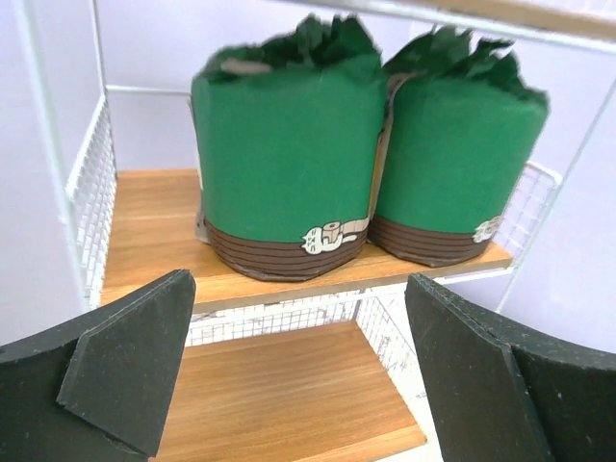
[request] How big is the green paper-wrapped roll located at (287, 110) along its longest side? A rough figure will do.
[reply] around 145 millimetres
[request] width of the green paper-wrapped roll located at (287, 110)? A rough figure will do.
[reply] That'd be about 99 millimetres.
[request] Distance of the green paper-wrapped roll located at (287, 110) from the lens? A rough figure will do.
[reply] About 174 millimetres from the camera.
